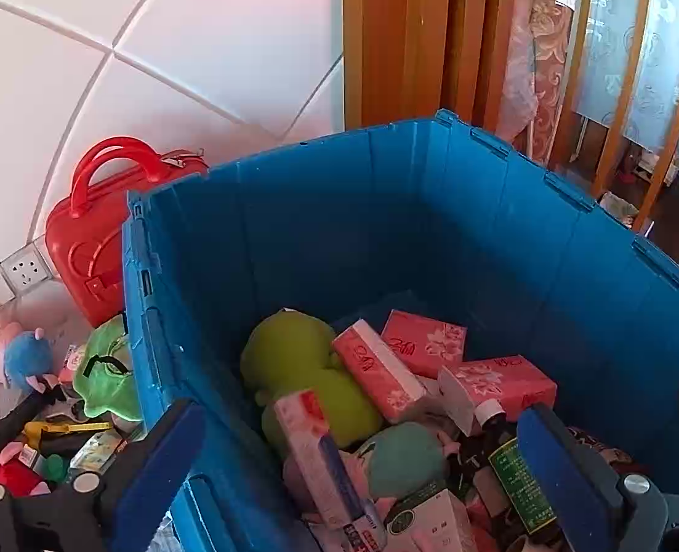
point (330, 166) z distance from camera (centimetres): 44.4
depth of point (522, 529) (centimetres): 25.1
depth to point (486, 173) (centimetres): 41.7
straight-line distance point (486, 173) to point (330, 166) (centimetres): 18.8
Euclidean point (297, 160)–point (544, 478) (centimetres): 40.1
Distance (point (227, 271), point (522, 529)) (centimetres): 43.1
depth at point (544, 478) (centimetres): 8.2
